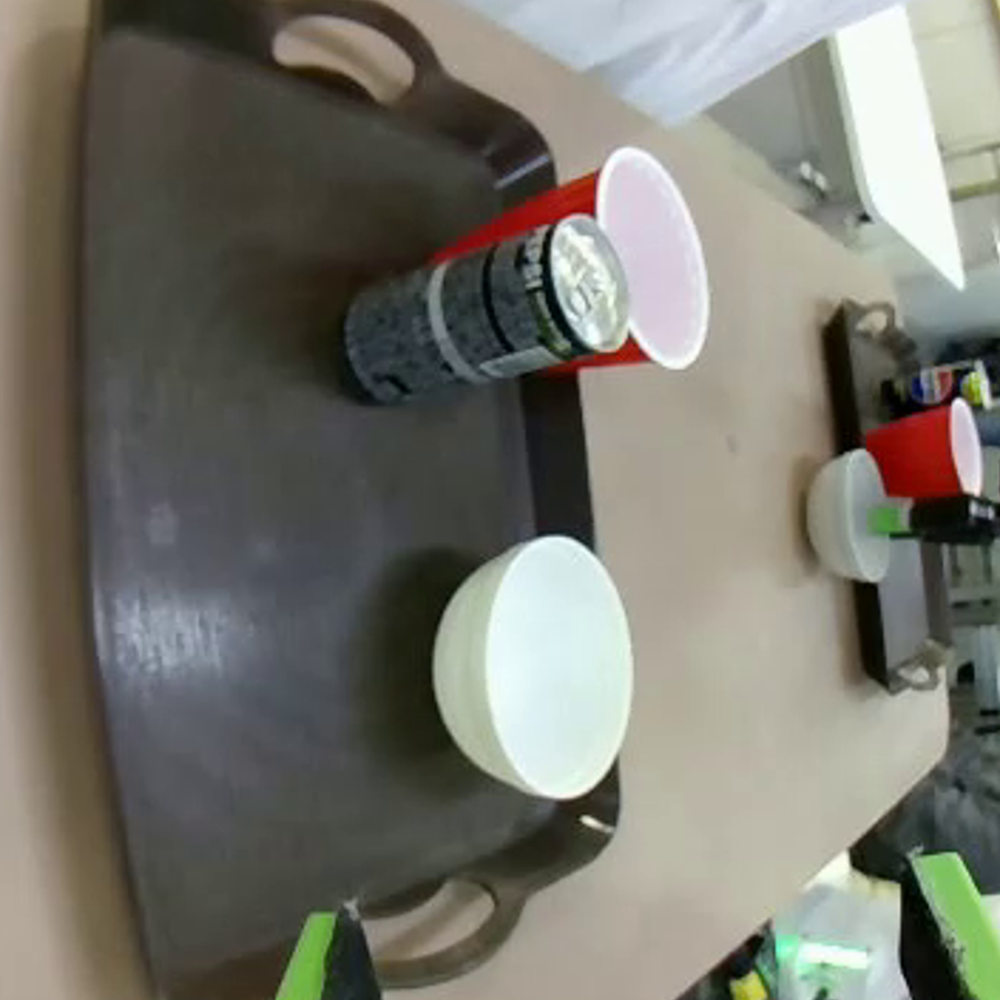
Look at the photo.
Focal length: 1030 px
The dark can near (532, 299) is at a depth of 35.4cm.
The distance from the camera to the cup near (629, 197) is 50.3cm.
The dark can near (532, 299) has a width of 4.8cm.
